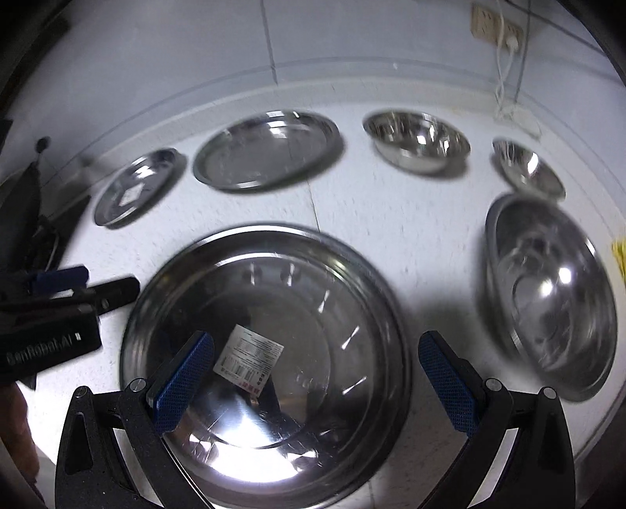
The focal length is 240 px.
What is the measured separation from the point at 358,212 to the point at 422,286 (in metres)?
0.10

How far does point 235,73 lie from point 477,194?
1.360 feet

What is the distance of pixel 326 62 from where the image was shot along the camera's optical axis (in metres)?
0.31

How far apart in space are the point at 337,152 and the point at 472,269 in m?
0.23

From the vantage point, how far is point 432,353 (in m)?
0.08

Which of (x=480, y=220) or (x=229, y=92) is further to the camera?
(x=229, y=92)

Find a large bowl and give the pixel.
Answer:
[547,290]

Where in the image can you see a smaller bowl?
(527, 168)

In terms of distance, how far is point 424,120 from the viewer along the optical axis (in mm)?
295

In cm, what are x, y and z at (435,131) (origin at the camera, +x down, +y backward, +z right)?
(-19.5, -28.8, 18.2)

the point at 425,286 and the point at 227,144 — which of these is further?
the point at 227,144

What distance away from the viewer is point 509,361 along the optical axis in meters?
0.14

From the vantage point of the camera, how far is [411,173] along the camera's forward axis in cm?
26.8

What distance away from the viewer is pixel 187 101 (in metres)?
0.31

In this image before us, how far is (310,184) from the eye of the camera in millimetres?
268

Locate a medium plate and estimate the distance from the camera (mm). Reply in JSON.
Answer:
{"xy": [265, 148], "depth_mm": 315}

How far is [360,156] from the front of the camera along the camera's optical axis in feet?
0.96

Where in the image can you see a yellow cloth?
(619,250)

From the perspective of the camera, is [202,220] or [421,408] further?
[202,220]

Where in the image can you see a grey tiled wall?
(196,58)

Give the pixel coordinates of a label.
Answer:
[248,360]

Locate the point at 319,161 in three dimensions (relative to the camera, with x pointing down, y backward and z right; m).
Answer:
(-0.124, -0.284, 0.006)

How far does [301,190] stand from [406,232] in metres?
0.12
